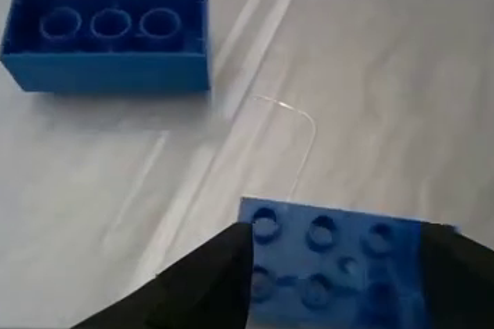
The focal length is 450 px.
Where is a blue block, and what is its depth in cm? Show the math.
Position in the image: (99, 39)
Endpoints: (3, 38), (207, 38)
Size in the image = 207 - 3 = 204 px
True size ~ 6.3 cm
Depth = focal length * true size / size in the image = 450 * 6.3 / 204 = 13.9 cm
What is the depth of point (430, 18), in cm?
19.4
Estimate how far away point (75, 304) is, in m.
0.132
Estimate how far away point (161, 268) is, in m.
0.139
